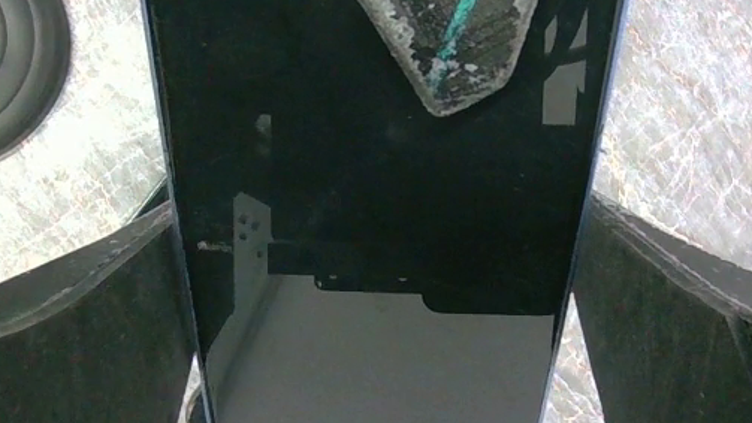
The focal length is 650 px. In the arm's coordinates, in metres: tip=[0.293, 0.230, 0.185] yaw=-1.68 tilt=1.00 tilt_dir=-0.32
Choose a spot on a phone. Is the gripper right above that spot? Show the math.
Phone: at (378, 217)
Spot straight below the gripper: (389, 198)
Gap right in the picture ~ -0.015 m
Gap up in the picture ~ -0.002 m
Picture right, in the arm's axes = (cos(yaw), sin(yaw)) = (cos(-1.68), sin(-1.68)) = (-0.109, -0.994)
Picture up, in the arm's axes = (-sin(yaw), cos(yaw)) = (0.994, -0.109)
Move = gap right * picture right + gap up * picture up = -0.015 * (-0.109, -0.994) + (-0.002) * (0.994, -0.109) = (0.000, 0.015) m
Goal = tip + move = (0.293, 0.230) + (0.000, 0.015) = (0.293, 0.245) m
Distance to move = sqrt(0.000**2 + 0.015**2) = 0.015 m
Lined up (within 0.02 m)? 0.015 < 0.02, so yes
